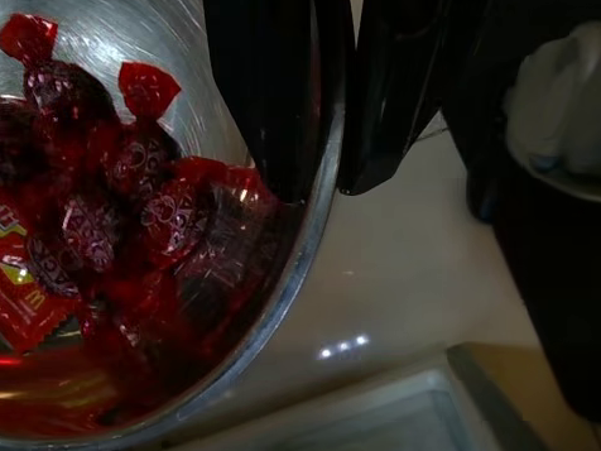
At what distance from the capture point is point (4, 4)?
144 millimetres

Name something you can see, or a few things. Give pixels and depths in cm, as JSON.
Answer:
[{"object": "round shiny steel bowl", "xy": [207, 123], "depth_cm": 13.7}]

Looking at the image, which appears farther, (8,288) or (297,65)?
(8,288)

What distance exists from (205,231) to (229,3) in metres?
0.077

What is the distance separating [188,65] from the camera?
13.6cm

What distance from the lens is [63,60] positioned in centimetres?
14.4

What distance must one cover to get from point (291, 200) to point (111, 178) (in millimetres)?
68

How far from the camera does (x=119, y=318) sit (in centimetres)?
14.2

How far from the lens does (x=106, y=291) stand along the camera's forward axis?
141 millimetres

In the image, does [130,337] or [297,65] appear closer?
[297,65]

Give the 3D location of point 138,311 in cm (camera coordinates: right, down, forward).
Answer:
(-4.6, 2.4, 14.2)

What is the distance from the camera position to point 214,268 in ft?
0.448

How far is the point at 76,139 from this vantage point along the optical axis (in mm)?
139

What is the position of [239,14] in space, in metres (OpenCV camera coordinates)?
(-0.008, -0.027, 0.065)

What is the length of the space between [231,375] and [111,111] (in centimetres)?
8.4

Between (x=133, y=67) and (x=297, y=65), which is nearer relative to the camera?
(x=297, y=65)

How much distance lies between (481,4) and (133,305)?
0.115 metres

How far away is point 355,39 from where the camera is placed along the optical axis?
2.98 inches
